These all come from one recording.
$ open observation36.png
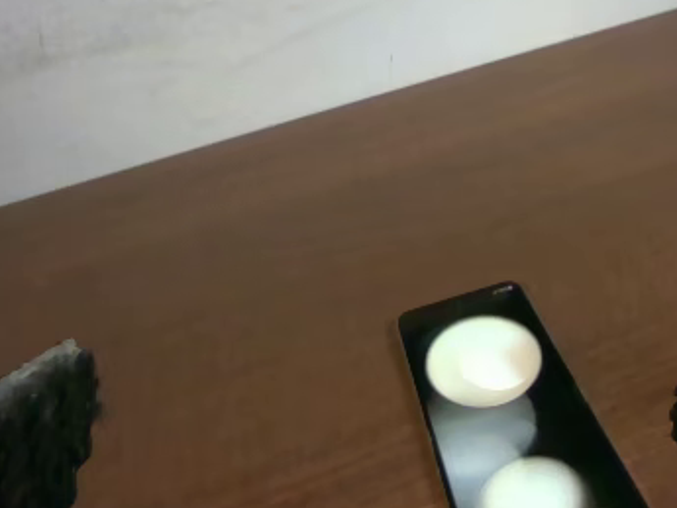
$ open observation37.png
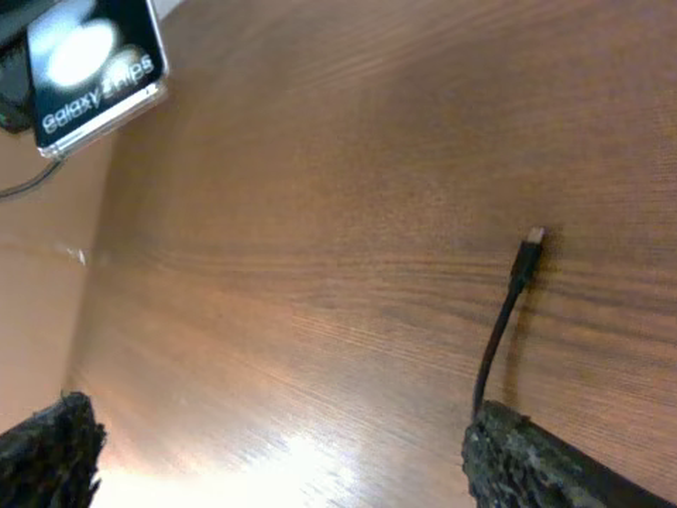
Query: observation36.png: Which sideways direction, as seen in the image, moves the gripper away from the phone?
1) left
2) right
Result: 1) left
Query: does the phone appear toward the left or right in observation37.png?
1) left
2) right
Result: 1) left
